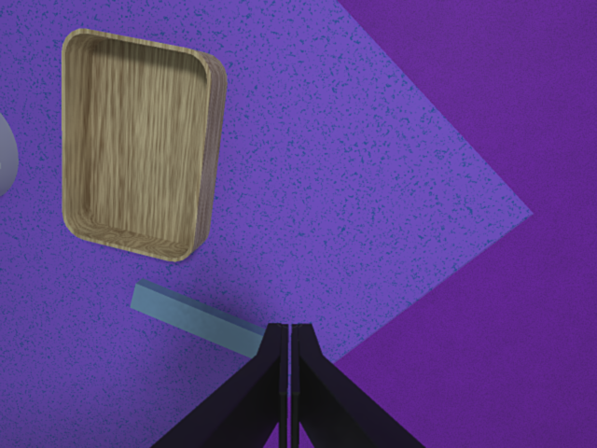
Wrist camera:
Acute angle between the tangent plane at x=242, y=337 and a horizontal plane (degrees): 0
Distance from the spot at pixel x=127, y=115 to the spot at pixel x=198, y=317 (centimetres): 16.3
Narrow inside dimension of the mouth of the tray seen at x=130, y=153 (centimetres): 9.6
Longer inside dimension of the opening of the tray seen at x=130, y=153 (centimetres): 13.8
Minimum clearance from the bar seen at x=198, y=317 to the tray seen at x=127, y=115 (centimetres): 3.7
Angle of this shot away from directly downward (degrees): 20
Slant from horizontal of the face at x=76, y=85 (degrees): 90
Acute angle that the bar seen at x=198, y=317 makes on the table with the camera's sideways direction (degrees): 20
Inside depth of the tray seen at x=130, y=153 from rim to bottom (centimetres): 2.7
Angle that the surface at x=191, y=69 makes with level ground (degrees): 0
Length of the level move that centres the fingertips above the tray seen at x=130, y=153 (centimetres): 14.2
